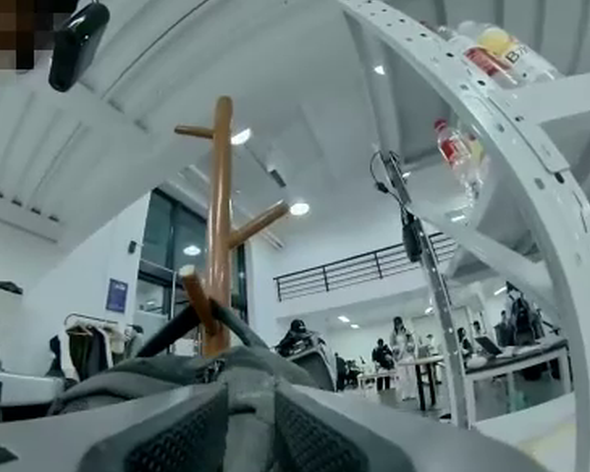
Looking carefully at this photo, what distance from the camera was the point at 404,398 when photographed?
4585 millimetres

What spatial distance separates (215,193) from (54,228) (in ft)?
10.547

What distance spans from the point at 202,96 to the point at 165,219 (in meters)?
3.730

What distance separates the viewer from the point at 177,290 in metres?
4.356

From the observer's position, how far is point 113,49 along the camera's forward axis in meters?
1.098

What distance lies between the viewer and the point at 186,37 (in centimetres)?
121.2

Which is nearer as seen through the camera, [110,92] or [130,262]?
[110,92]

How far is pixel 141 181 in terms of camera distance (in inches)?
72.14

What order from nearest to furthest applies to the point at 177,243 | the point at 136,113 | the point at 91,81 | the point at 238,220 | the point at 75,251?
the point at 91,81 < the point at 136,113 < the point at 75,251 < the point at 177,243 < the point at 238,220

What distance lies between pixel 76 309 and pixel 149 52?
115.44 inches

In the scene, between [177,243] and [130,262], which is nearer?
[130,262]

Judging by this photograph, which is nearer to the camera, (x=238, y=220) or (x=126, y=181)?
(x=126, y=181)

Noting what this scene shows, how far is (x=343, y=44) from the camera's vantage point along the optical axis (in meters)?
1.478

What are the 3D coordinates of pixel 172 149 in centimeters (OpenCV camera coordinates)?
(-91.2, -68.4, 166.7)

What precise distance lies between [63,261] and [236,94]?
9.382ft

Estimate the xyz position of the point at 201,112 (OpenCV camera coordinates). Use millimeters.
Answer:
(-678, -962, 1676)

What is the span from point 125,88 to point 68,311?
262.7 cm

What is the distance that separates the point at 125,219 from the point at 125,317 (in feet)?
5.166

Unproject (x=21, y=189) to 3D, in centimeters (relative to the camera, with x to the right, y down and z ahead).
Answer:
(-280.0, -58.1, 157.7)

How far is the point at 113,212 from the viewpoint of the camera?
203.6 cm

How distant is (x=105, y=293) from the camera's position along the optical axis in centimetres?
261.3

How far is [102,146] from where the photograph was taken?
1603 millimetres

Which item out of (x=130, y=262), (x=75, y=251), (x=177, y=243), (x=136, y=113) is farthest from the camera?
(x=177, y=243)
